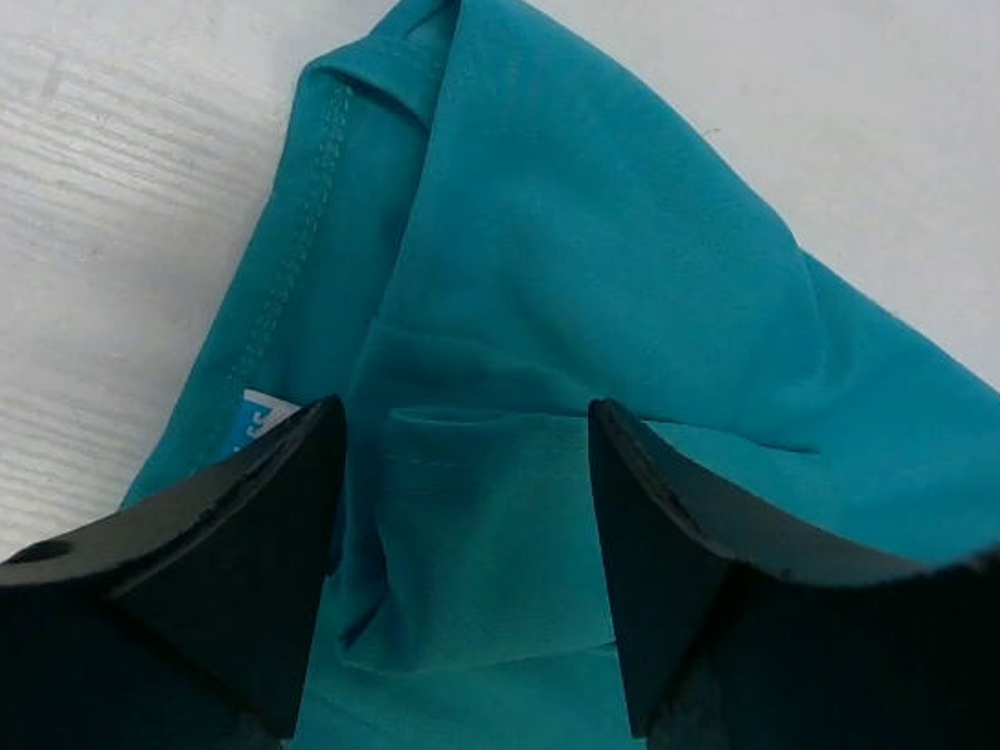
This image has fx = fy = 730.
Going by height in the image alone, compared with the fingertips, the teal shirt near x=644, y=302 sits higher.
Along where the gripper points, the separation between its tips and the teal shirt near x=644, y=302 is 3.2 centimetres.
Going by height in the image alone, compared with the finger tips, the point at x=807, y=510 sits lower.
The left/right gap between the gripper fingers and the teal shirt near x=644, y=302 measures 4.0 centimetres right.
